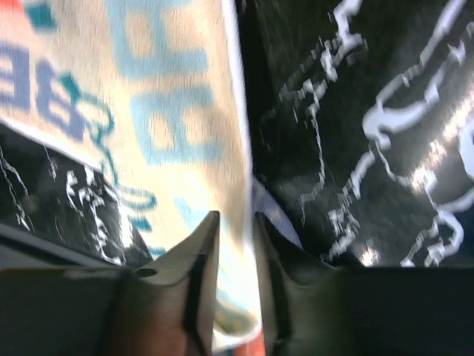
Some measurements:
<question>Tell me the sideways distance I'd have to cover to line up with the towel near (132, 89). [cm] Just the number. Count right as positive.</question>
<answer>-4.6</answer>
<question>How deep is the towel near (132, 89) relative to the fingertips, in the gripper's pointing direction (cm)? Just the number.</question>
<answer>3.2</answer>
